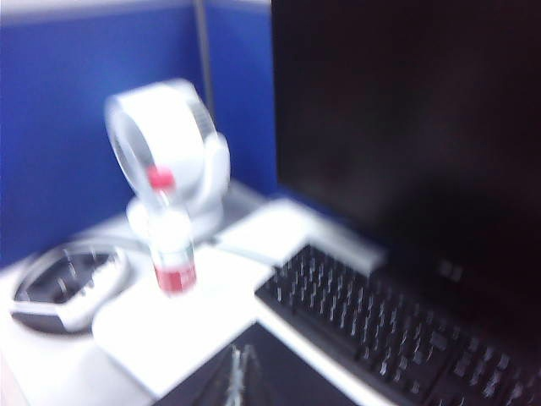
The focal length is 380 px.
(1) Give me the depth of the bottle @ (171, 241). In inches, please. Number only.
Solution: 21.3
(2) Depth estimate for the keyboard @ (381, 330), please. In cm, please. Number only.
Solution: 55.1
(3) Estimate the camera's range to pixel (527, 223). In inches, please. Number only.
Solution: 15.6
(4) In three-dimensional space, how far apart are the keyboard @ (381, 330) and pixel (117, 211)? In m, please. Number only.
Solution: 0.615
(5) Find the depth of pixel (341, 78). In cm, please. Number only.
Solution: 47.5
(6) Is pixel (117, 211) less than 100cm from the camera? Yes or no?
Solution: yes
